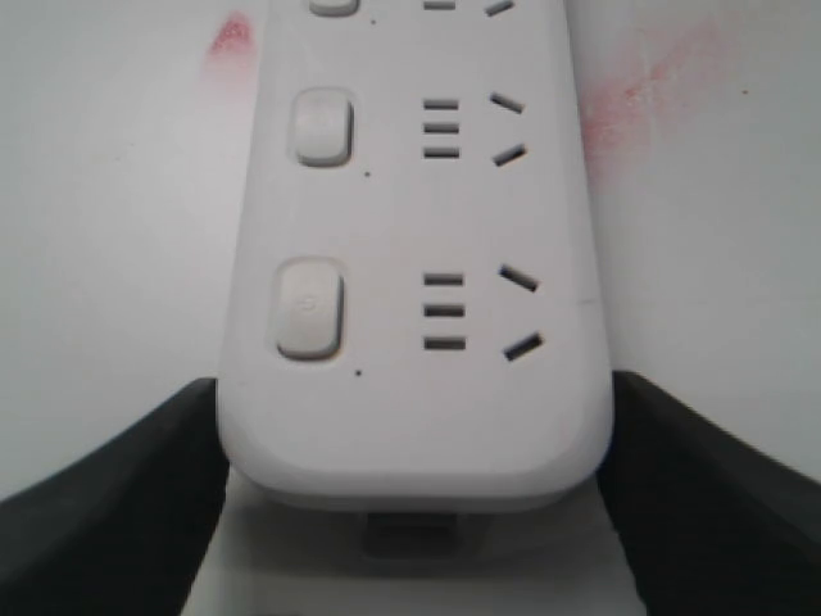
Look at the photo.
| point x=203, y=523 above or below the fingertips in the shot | below |
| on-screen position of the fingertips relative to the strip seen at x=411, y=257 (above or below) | below |
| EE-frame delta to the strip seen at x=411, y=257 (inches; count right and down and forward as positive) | [0.0, -1.4, 0.2] |
